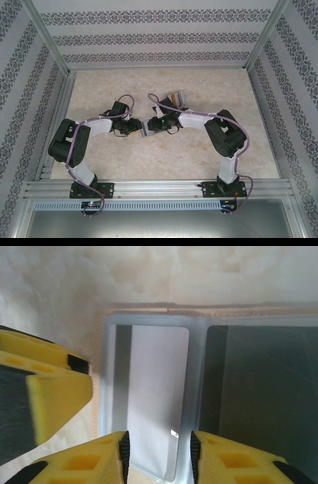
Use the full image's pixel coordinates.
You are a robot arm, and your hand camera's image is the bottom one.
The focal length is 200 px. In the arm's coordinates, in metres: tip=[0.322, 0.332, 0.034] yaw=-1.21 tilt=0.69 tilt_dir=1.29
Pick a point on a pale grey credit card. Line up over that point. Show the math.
Pale grey credit card: at (154, 390)
Going straight down, the gripper lands at: (180, 427)
Error right in the picture ≈ -0.018 m
Error up in the picture ≈ 0.020 m
Picture right, in the arm's axes = (cos(yaw), sin(yaw)) = (cos(-1.21), sin(-1.21)) = (0.353, -0.936)
Picture up, in the arm's axes = (-sin(yaw), cos(yaw)) = (0.936, 0.353)
Move = error right × picture right + error up × picture up = -0.018 × (0.353, -0.936) + 0.020 × (0.936, 0.353) = (0.012, 0.024) m
Goal = tip + move = (0.322, 0.332) + (0.012, 0.024) = (0.334, 0.356) m
Distance to move = √(0.012² + 0.024²) = 0.027 m
Already lined up (within 0.02 m)? 0.027 ≥ 0.02, so no
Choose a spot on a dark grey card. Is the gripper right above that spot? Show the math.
Dark grey card: at (258, 390)
Going straight down, the gripper lands at: (180, 427)
Error right in the picture ≈ 0.039 m
Error up in the picture ≈ 0.025 m
Picture right, in the arm's axes = (cos(yaw), sin(yaw)) = (cos(-1.21), sin(-1.21)) = (0.353, -0.936)
Picture up, in the arm's axes = (-sin(yaw), cos(yaw)) = (0.936, 0.353)
Move = error right × picture right + error up × picture up = 0.039 × (0.353, -0.936) + 0.025 × (0.936, 0.353) = (0.037, -0.028) m
Goal = tip + move = (0.322, 0.332) + (0.037, -0.028) = (0.359, 0.304) m
Distance to move = √(0.037² + (-0.028)²) = 0.046 m
Lined up (within 0.02 m)? 0.046 ≥ 0.02, so no
